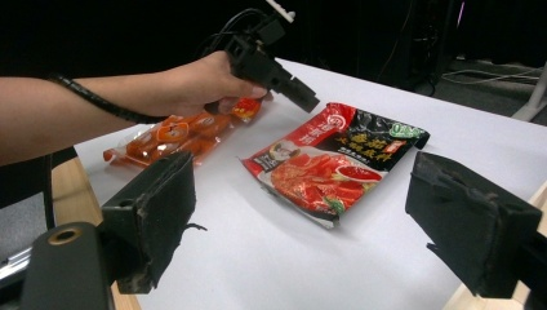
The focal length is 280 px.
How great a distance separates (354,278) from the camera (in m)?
0.246

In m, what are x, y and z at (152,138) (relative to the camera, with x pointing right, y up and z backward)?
(-0.192, 0.025, -0.447)

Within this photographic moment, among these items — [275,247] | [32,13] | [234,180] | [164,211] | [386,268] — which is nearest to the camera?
[164,211]

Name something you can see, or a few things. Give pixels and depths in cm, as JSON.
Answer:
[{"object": "packet", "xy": [336, 160], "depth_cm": 33.5}]

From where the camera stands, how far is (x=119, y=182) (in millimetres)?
409

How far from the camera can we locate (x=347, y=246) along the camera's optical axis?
0.893 ft

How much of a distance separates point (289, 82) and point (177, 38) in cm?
103.1

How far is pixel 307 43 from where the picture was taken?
1.582m

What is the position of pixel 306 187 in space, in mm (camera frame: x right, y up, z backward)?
(36, -36, -302)

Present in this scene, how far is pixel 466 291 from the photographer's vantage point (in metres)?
0.189

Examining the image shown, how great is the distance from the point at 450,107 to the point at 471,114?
3.0 cm

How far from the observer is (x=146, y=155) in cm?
42.1

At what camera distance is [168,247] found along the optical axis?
7.5 cm

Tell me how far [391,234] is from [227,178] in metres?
0.211

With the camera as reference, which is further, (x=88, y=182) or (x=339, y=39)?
(x=339, y=39)

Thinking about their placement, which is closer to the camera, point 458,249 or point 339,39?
point 458,249

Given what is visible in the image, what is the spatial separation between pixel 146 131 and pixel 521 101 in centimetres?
186.6

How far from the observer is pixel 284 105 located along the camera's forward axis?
1.711 ft
